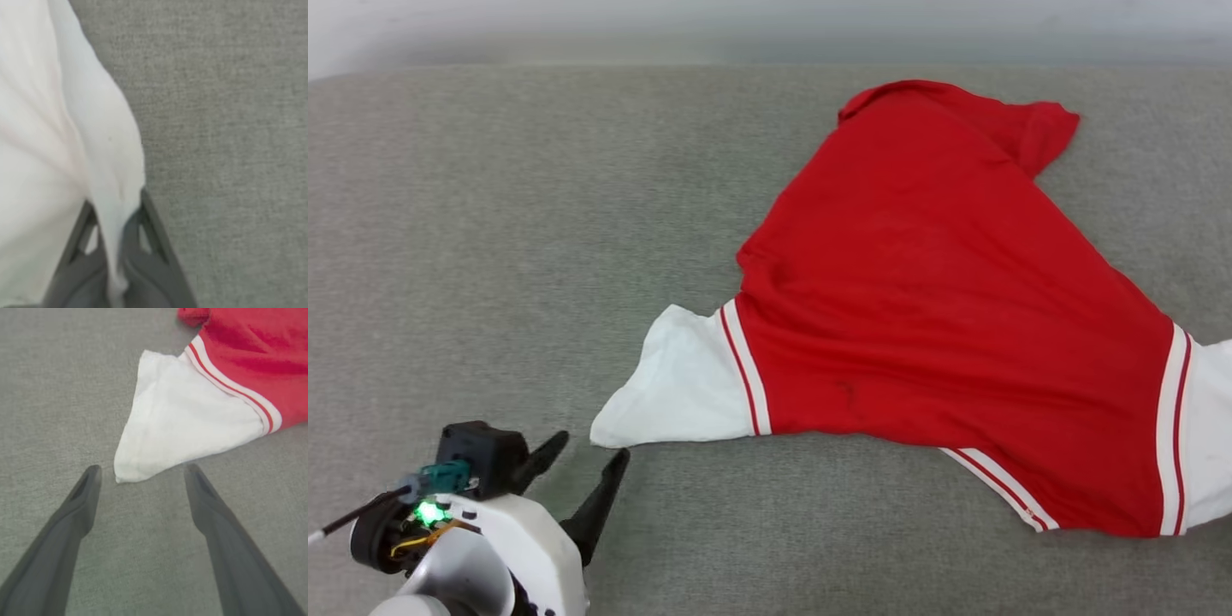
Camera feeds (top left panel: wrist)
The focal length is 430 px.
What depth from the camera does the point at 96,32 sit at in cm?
14.8

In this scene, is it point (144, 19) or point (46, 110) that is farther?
point (144, 19)

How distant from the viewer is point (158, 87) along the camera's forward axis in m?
0.152

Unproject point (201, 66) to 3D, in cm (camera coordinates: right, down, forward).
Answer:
(1.7, -3.2, 15.7)

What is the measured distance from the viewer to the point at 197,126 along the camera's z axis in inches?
6.09

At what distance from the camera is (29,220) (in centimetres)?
12.0

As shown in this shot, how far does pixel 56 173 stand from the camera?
0.121m

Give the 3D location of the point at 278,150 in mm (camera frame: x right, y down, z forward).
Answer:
(46, -1, 161)

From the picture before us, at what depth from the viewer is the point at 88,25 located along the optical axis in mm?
148

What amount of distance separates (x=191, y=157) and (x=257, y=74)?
0.132 ft

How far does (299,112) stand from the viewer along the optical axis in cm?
16.4

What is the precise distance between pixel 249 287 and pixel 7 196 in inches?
3.62

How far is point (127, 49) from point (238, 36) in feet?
0.139

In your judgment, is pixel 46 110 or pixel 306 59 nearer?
pixel 46 110

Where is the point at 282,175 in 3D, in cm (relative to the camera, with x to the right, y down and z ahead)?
(4.7, 0.8, 16.1)

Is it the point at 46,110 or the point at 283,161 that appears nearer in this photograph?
the point at 46,110

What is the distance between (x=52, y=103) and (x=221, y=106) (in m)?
0.065

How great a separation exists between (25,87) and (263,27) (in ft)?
0.304

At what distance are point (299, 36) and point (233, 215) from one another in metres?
0.072

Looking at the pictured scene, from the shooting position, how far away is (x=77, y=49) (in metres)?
0.127

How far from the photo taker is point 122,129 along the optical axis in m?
0.127
